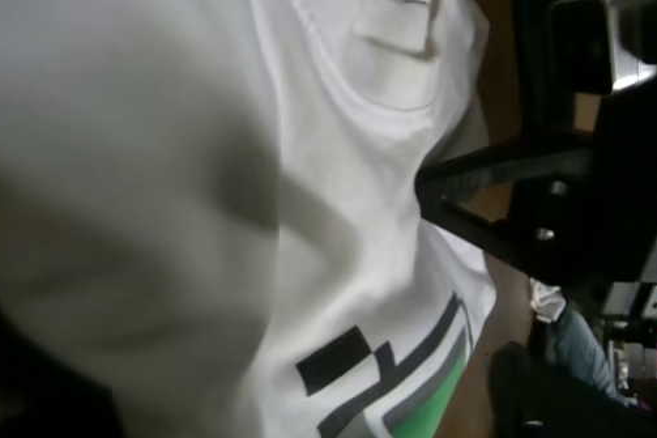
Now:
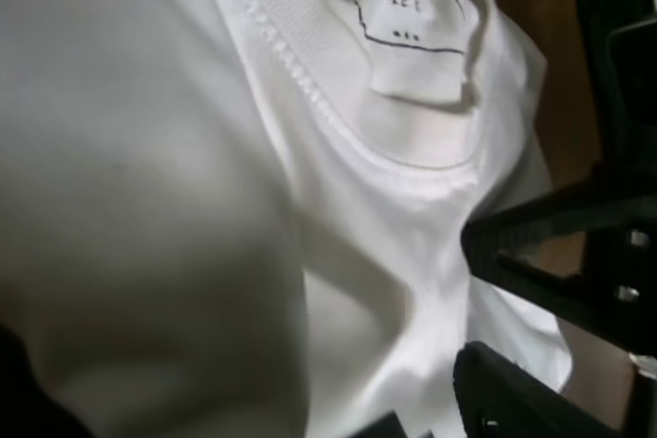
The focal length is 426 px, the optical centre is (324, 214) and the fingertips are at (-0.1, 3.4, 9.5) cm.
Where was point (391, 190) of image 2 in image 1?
[365, 126]
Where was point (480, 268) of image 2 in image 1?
[427, 210]
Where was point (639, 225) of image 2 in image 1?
[561, 176]
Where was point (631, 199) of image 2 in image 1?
[557, 153]
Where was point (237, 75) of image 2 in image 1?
out of view
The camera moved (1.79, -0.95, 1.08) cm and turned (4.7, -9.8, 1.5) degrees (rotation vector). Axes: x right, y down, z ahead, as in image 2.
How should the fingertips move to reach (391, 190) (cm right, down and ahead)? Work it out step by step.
Match in image 1: (365, 126)
Lens distortion: small
With the camera's turn undone = (365, 126) rotated by (-4.7, 9.8, -1.5) degrees = (438, 158)
Parallax in x = 438 - 391 = 47 px
Pixels from centre = 438 - 324 = 114 px
Depth = (focal length · move right - pixels from centre · move ahead) / parallax = (426 · 1.79 - 114 · 1.08) / 47 = (762.54 - 123.12) / 47 = 639.42 / 47 = 13.6 cm
Right of the camera = (x - centre x) · depth / focal length = (391 - 324) · 13.6 / 426 = 2.1 cm
Down from the camera = (y - centre y) · depth / focal length = (190 - 214) · 13.6 / 426 = -0.8 cm
Offset = (right, down, depth) - fingertips = (2.1, -0.8, 13.6) - (-0.1, 3.4, 9.5) = (2.2, -4.2, 4.1) cm
If I closed now, would that point be between the fingertips? no
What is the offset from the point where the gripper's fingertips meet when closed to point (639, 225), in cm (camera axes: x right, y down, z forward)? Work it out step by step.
Match in image 1: (561, 176)
Lens distortion: small, but the parallax is too slight for a reliable depth
Depth by eye ≈ 14.8 cm
Right of the camera ≈ 11.1 cm
Down from the camera ≈ 0.4 cm
Offset = (right, down, depth) - fingertips = (11.1, 0.4, 14.8) - (-0.1, 3.4, 9.5) = (11.2, -3.0, 5.3) cm
If I closed now, would that point be between the fingertips? no
